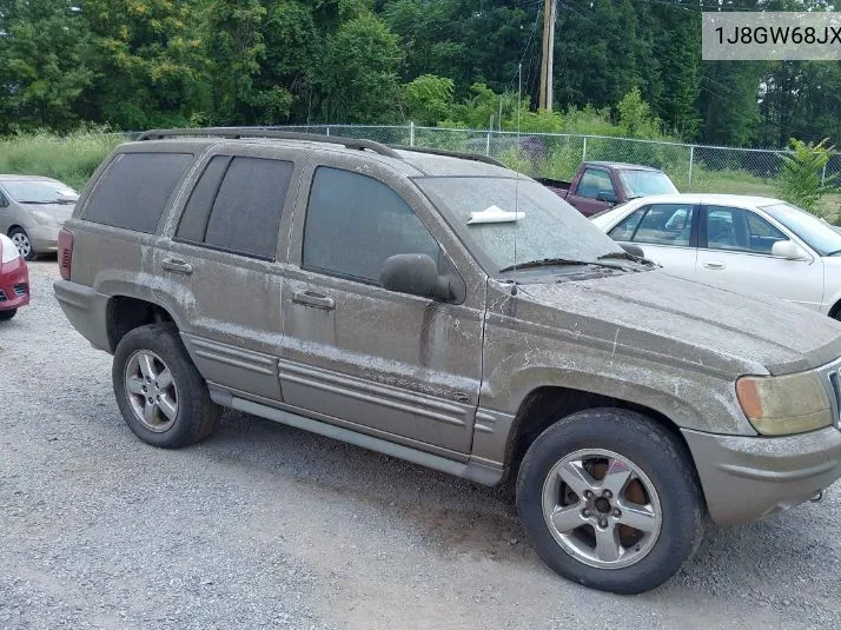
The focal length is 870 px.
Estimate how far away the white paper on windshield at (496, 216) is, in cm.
447.7
